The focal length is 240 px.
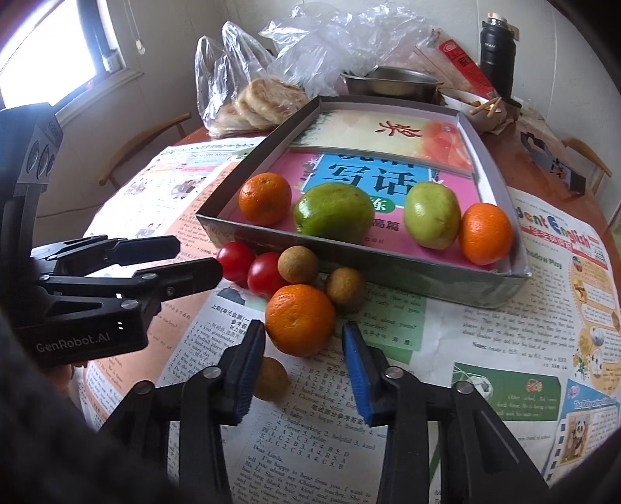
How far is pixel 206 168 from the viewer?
29.0 cm

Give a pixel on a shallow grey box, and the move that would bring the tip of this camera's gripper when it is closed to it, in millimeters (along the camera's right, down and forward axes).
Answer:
[388,261], offset (42, -38, -9)

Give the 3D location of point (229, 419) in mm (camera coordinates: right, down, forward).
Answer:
(-25, 50, 63)

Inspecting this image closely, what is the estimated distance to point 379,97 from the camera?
0.283 m

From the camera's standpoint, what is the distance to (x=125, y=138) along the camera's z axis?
681mm

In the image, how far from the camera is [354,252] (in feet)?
0.406

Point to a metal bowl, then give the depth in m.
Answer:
(392, 81), 0.256 m

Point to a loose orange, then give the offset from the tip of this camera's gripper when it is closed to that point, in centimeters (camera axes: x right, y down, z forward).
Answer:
[299,319], offset (-0.4, -1.1, -1.8)

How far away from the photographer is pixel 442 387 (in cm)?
6.8

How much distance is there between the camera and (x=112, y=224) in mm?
266

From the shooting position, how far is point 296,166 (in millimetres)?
232

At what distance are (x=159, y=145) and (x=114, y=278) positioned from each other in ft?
3.504

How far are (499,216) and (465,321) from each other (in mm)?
69

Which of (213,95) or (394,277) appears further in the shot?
(213,95)

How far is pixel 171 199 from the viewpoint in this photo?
259mm

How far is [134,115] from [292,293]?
1.115 m

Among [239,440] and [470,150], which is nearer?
[239,440]

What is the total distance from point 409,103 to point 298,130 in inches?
6.91

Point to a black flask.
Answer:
(496, 50)

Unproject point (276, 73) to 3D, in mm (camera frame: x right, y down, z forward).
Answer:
(-44, -289, 273)

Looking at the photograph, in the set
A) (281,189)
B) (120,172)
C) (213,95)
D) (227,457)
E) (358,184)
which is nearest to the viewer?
(227,457)
